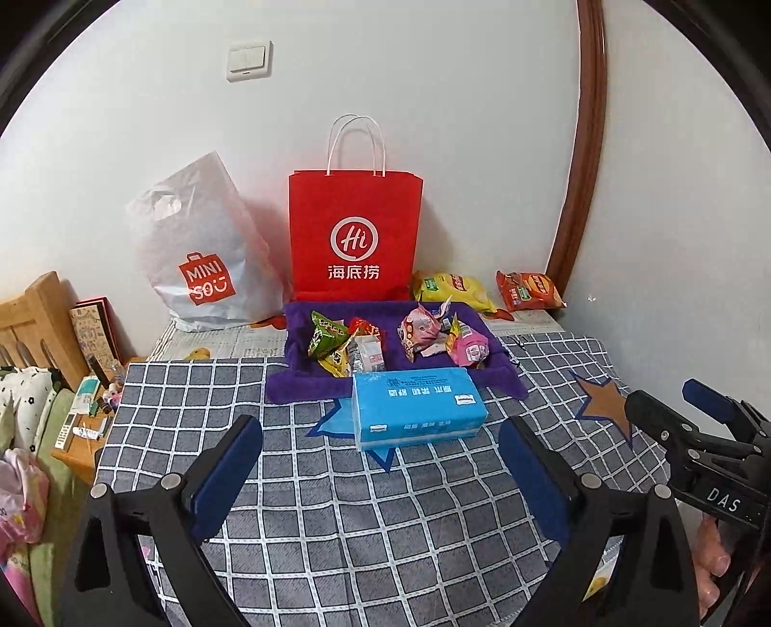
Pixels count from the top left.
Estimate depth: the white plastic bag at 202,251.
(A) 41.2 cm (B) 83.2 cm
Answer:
A
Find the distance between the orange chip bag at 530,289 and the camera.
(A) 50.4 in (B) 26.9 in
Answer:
B
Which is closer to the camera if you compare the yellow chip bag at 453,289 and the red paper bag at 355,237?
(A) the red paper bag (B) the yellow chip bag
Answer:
A
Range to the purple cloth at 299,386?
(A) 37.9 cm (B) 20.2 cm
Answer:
A
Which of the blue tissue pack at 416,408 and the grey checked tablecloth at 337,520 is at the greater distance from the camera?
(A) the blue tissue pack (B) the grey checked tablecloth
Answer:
A
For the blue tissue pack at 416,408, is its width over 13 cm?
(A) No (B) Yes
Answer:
A
